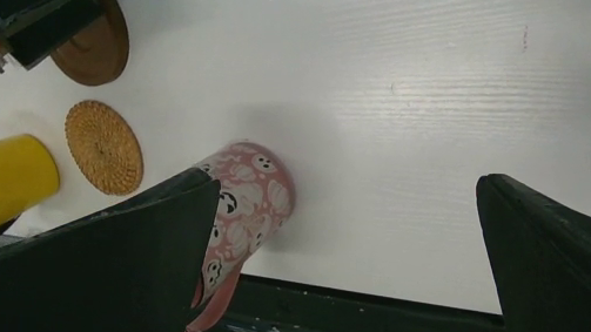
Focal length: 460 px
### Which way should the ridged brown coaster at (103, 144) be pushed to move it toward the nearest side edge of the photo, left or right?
left

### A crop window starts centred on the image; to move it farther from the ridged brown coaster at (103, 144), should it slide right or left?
right

